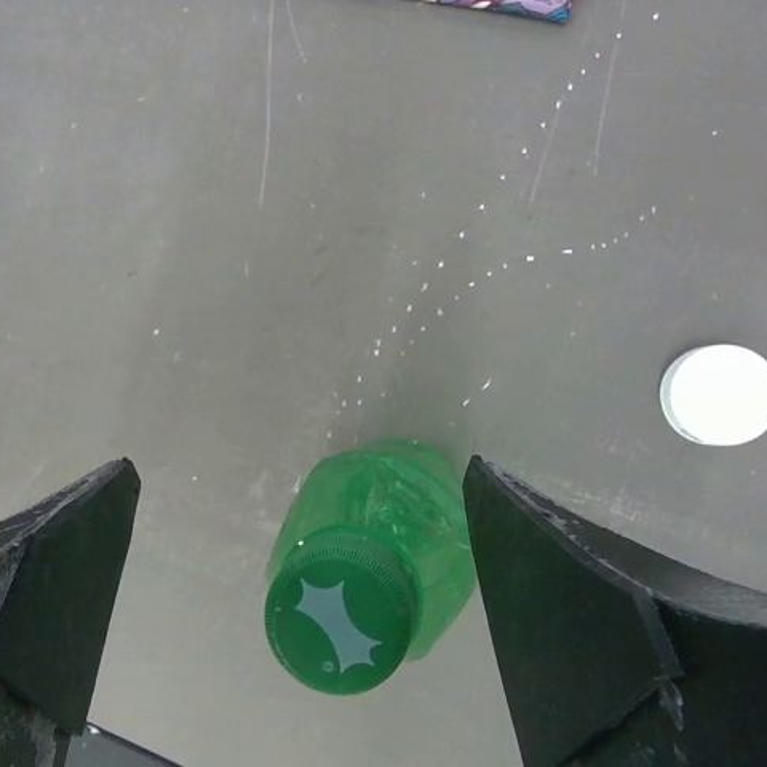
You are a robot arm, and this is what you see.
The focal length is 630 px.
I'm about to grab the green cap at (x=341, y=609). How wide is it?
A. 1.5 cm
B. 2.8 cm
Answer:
B.
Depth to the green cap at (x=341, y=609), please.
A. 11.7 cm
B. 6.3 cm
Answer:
A.
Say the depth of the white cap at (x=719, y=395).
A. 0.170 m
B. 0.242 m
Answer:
B.
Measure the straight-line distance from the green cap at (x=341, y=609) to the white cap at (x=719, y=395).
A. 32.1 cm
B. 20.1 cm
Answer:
B.
